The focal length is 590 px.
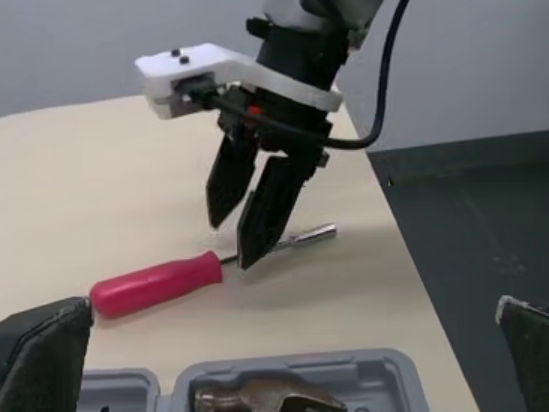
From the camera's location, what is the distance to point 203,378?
28.9 centimetres

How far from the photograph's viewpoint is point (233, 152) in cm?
37.0

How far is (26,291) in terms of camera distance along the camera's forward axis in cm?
39.1

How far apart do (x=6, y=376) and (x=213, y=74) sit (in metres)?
0.267

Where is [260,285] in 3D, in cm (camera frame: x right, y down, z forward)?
(-0.9, 5.1, 37.3)

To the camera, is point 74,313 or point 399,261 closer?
point 74,313

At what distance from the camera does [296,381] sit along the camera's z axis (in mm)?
285

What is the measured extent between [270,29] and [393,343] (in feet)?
0.614

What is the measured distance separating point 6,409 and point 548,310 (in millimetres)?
77

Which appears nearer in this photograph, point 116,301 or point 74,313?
point 74,313

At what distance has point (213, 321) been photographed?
34.8cm

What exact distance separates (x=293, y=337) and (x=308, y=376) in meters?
0.044

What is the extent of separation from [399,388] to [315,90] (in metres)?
0.166

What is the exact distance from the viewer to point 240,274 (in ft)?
1.260

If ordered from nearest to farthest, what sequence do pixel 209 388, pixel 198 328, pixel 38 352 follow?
pixel 38 352, pixel 209 388, pixel 198 328

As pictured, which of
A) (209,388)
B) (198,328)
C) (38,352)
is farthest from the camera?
(198,328)

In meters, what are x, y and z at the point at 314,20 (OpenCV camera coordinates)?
(0.021, -0.099, 0.327)

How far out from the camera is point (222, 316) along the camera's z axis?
0.351 meters

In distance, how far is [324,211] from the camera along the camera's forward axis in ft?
1.429

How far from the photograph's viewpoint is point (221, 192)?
0.389 meters

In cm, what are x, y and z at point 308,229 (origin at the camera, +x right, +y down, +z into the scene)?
(2.3, 1.8, 42.0)

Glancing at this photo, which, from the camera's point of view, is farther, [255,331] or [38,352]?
[255,331]

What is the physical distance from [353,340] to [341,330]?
11 mm
